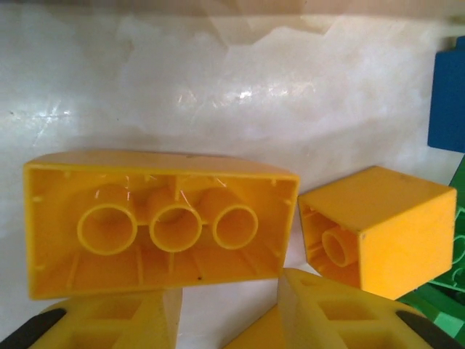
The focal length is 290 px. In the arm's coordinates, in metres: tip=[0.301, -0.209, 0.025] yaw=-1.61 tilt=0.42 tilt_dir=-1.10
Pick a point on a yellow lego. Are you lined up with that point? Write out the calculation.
Yellow lego: at (378, 225)
Spot straight below the gripper: (218, 263)
Gap right in the image ≈ 0.038 m
Gap up in the image ≈ 0.024 m
Image right, in the arm's axes = (cos(yaw), sin(yaw)) = (cos(-1.61), sin(-1.61)) = (-0.039, -0.999)
Image up, in the arm's axes = (-sin(yaw), cos(yaw)) = (0.999, -0.039)
Move = gap right * image right + gap up * image up = 0.038 * (-0.039, -0.999) + 0.024 * (0.999, -0.039) = (0.022, -0.039) m
New position = tip + move = (0.301, -0.209) + (0.022, -0.039) = (0.323, -0.248) m
Distance to move = sqrt(0.022^2 + (-0.039)^2) = 0.045 m
Lined up (within 0.02 m)? 0.045 >= 0.02, so no
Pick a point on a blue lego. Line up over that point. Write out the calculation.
Blue lego: at (446, 134)
Spot straight below the gripper: (218, 263)
Gap right in the image ≈ 0.094 m
Gap up in the image ≈ 0.046 m
Image right, in the arm's axes = (cos(yaw), sin(yaw)) = (cos(-1.61), sin(-1.61)) = (-0.039, -0.999)
Image up, in the arm's axes = (-sin(yaw), cos(yaw)) = (0.999, -0.039)
Move = gap right * image right + gap up * image up = 0.094 * (-0.039, -0.999) + 0.046 * (0.999, -0.039) = (0.042, -0.096) m
New position = tip + move = (0.301, -0.209) + (0.042, -0.096) = (0.343, -0.305) m
Distance to move = sqrt(0.042^2 + (-0.096)^2) = 0.105 m
Lined up before the move (within 0.02 m)? 0.105 >= 0.02, so no
